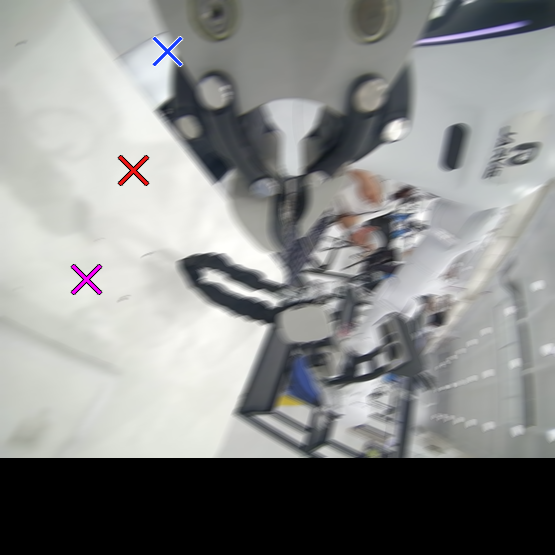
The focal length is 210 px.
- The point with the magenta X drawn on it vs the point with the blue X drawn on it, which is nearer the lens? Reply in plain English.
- The point with the magenta X drawn on it, I think.
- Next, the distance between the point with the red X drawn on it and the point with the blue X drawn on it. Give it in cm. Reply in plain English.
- 56.0 cm or so.
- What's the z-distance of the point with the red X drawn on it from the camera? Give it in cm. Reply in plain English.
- Maybe 34.0 cm.
